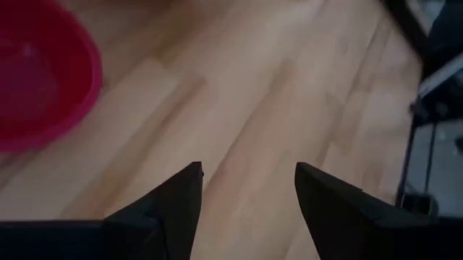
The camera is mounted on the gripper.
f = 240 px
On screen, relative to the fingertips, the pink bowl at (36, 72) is higher.
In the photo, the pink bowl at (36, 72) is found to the left of the gripper.
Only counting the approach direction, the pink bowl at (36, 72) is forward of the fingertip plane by 4 in.
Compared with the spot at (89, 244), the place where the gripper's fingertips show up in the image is higher.
